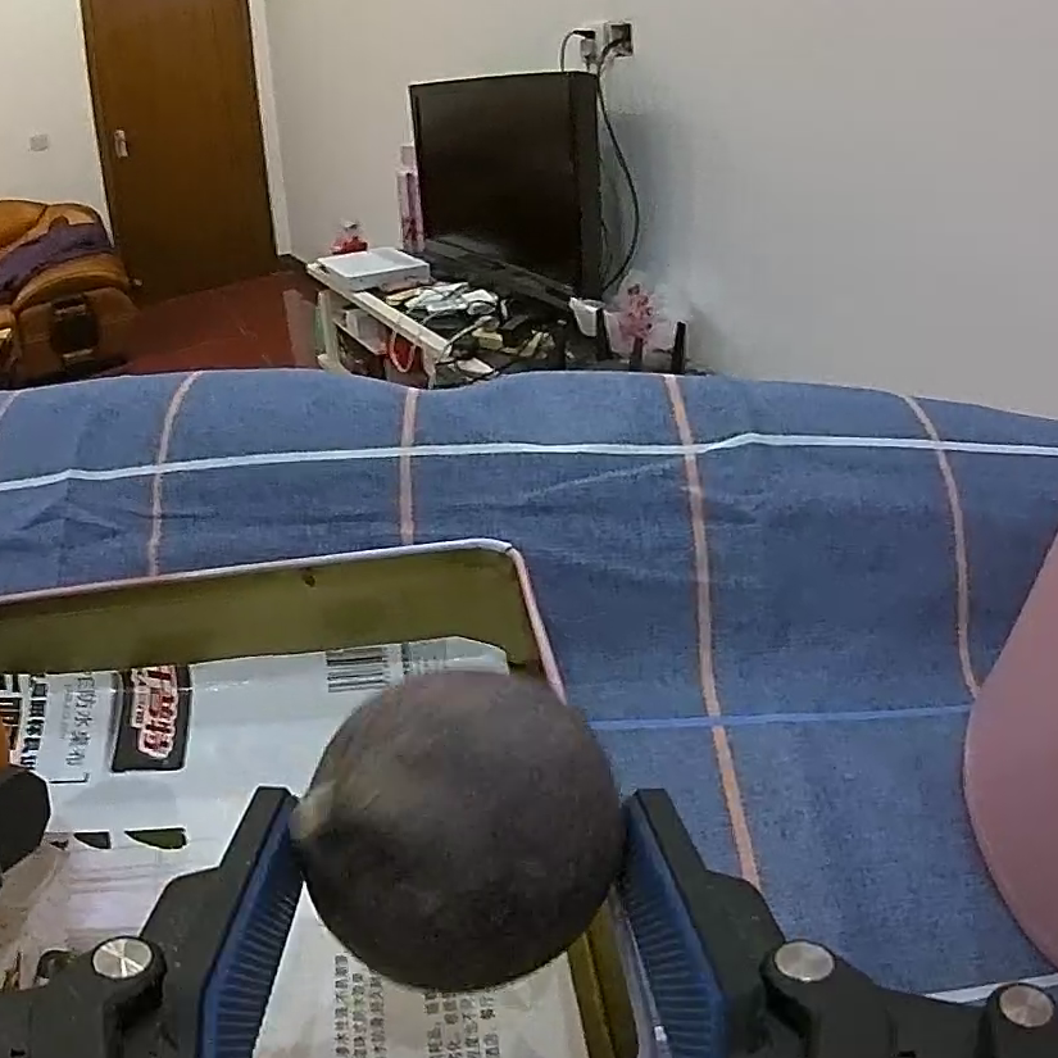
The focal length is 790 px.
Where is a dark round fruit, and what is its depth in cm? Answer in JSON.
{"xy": [461, 811], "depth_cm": 9.3}
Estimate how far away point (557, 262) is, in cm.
145.4
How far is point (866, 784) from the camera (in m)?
0.186
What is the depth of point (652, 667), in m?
0.226
